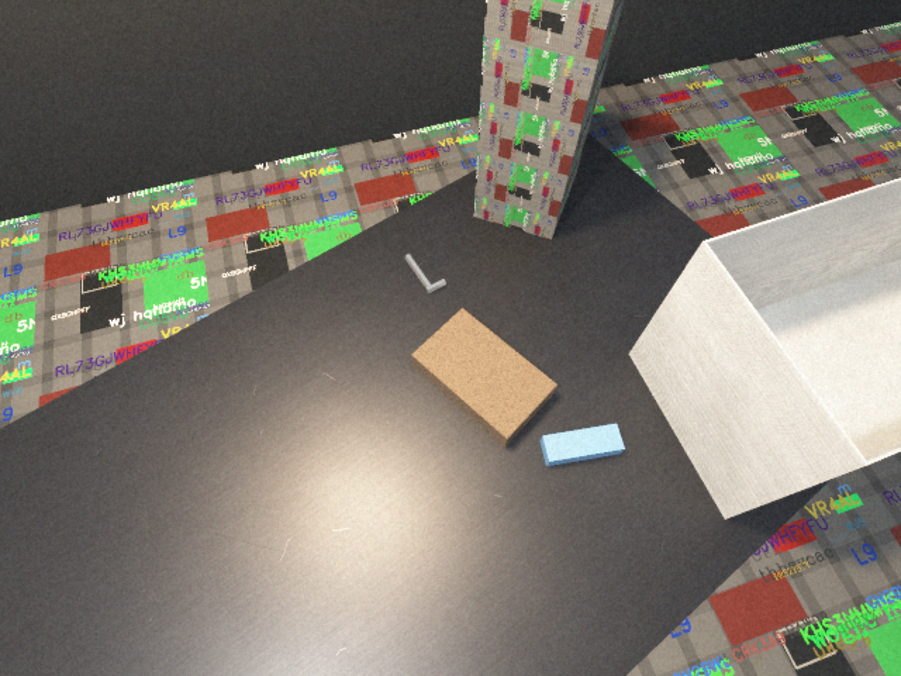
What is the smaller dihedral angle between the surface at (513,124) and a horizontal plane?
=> 90°
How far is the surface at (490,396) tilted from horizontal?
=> 0°
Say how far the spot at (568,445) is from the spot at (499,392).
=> 0.07 m
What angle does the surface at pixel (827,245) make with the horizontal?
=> 90°
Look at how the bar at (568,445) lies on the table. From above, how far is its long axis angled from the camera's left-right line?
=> 10°
